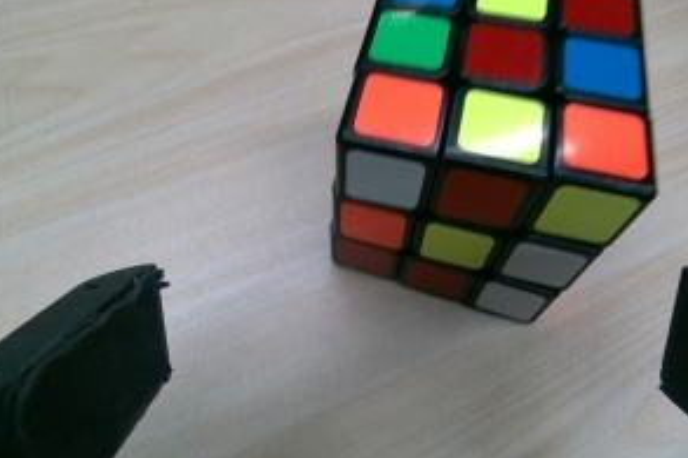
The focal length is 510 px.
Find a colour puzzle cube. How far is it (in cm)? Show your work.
Location: (494, 182)
Edge pixels: (336, 138), (651, 154)
Span in the image = sqrt((651 - 336)^2 + (154 - 138)^2) = 315 px
Actual span ≈ 5.5 cm
Distance = focal length * actual span / span in the image = 510 * 5.5 / 315 = 8.9 cm
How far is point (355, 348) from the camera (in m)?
0.131
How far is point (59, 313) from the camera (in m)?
0.069
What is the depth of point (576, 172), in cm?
8.6
